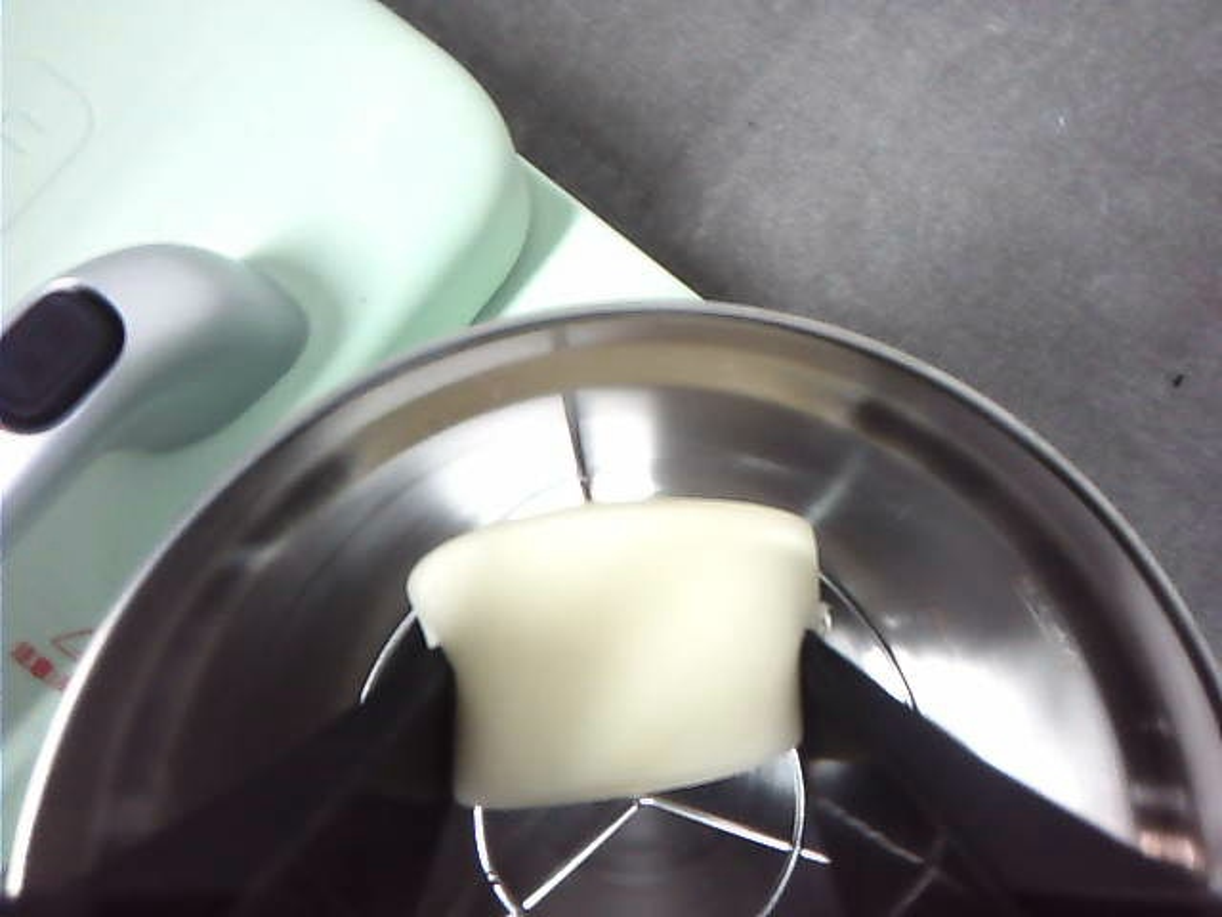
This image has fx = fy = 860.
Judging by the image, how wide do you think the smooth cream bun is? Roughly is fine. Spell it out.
forty-three millimetres
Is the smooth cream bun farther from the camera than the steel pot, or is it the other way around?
the steel pot
